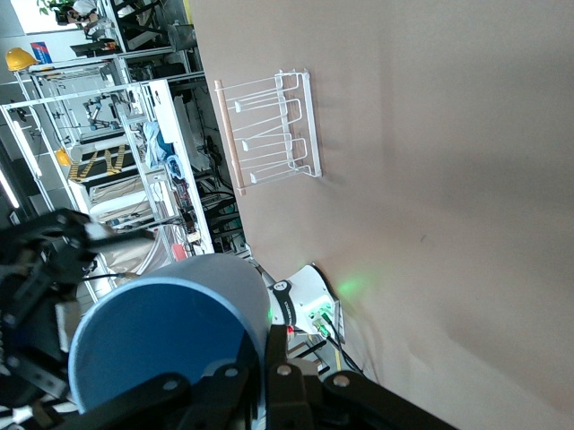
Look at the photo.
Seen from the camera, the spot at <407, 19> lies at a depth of 0.474 metres.
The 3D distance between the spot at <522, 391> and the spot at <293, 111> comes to 0.700 metres.
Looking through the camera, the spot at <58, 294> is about 0.330 metres away.
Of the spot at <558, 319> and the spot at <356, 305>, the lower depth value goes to the spot at <558, 319>.
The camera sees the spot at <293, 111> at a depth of 0.846 metres.
